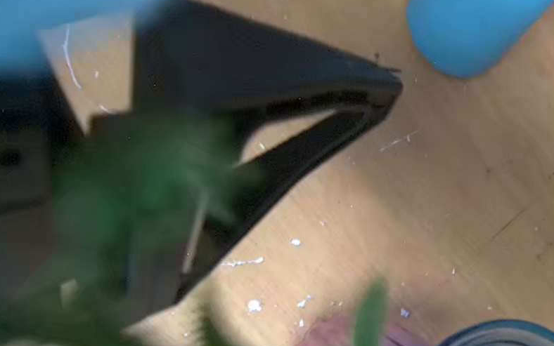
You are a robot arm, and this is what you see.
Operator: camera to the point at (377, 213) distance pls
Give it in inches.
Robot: about 15.1 inches
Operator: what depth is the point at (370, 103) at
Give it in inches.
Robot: about 5.2 inches
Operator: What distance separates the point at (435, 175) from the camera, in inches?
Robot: about 15.8 inches
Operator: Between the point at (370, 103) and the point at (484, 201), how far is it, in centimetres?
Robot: about 31.7 centimetres
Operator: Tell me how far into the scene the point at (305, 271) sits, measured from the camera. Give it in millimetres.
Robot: about 366 millimetres
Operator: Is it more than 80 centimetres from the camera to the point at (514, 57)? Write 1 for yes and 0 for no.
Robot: 0
